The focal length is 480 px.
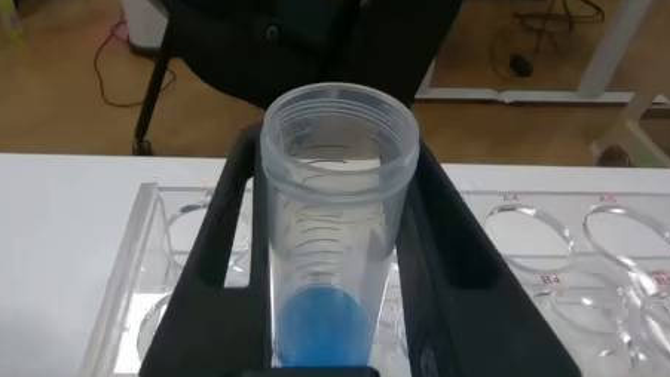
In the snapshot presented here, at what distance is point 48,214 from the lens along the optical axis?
236 millimetres

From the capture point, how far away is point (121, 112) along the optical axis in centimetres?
144.6

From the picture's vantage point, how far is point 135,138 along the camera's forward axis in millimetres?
1259

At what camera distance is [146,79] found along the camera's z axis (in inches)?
62.80

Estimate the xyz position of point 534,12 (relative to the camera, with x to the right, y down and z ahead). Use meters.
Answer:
(0.904, -0.806, 2.233)

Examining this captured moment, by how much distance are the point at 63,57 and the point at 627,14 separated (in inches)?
73.40

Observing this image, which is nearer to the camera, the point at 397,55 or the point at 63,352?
the point at 63,352

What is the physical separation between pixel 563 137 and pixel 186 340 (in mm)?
1649

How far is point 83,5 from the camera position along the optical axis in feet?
6.45

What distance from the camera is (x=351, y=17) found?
750 mm

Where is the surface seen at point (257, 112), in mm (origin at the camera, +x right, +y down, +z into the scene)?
(-248, -245, 1508)

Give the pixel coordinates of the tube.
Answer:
(332,250)

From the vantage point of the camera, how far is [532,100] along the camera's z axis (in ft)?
5.43

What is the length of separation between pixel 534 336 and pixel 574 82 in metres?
1.96

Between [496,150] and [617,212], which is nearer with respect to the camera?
[617,212]

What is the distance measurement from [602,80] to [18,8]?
2.29 meters

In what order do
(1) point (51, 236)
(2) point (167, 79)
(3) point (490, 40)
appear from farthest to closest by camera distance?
(3) point (490, 40), (2) point (167, 79), (1) point (51, 236)

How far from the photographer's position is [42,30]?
1784mm
